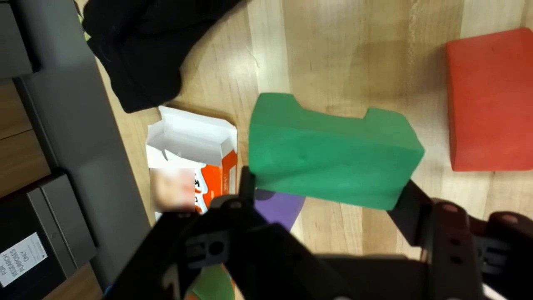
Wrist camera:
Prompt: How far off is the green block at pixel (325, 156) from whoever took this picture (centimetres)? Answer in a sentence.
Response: The depth of the green block at pixel (325, 156) is 13.6cm.

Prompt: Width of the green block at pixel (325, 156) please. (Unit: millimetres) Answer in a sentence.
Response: The physical width of the green block at pixel (325, 156) comes out to 40mm.

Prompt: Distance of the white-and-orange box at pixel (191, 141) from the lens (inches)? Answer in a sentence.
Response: In this image, the depth of the white-and-orange box at pixel (191, 141) is roughly 11.0in.

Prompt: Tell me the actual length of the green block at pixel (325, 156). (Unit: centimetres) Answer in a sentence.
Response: Lengthwise, the green block at pixel (325, 156) comes in at around 7.4cm.

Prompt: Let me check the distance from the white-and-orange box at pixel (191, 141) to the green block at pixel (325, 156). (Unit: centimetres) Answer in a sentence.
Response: From the white-and-orange box at pixel (191, 141) to the green block at pixel (325, 156) it is 17.3cm.

